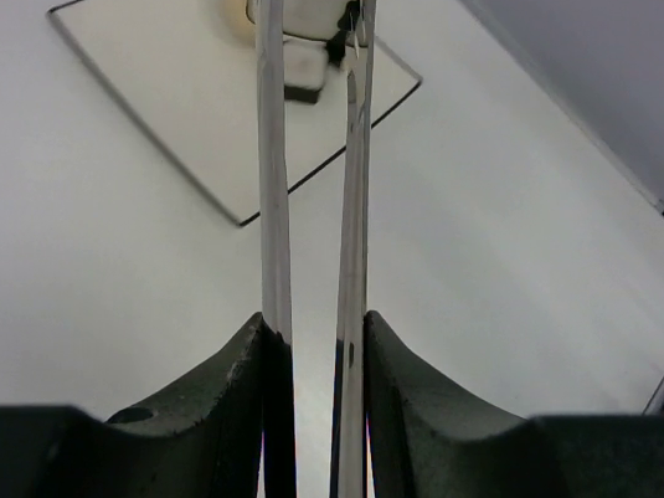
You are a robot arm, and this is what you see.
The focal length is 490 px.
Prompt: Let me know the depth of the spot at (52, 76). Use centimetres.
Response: about 36.2 centimetres

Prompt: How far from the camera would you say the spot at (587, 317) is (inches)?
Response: about 17.6 inches

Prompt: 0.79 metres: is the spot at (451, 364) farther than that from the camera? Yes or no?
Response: no

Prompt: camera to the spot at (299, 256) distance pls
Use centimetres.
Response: about 38.0 centimetres

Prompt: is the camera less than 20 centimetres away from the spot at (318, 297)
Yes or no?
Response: no

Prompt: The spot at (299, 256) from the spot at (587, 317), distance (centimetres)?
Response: about 27.3 centimetres

